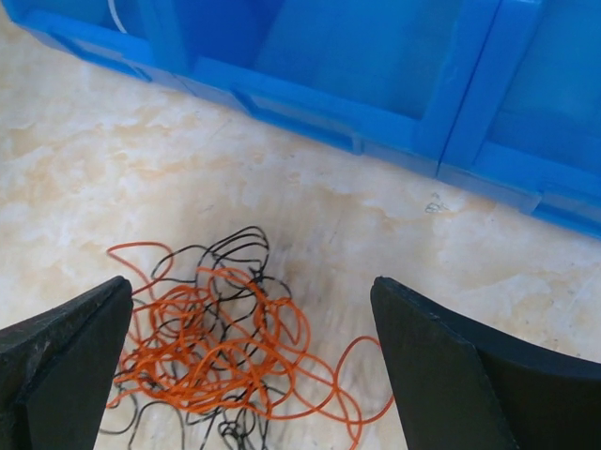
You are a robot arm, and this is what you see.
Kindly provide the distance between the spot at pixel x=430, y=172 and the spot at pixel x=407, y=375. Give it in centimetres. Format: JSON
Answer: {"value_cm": 11.3}
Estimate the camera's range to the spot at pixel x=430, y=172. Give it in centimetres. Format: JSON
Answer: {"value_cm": 20.2}
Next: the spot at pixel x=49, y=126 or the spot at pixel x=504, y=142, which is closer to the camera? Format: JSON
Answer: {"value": "spot at pixel x=504, y=142"}
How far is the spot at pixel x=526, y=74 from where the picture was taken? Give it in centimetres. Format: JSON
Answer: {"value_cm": 23.0}
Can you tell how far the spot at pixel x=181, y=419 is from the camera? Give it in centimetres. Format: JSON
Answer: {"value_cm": 24.5}
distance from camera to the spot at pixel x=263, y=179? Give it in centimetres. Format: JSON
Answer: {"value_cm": 26.1}
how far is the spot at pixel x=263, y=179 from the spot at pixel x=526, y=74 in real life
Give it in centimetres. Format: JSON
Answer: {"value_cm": 15.8}
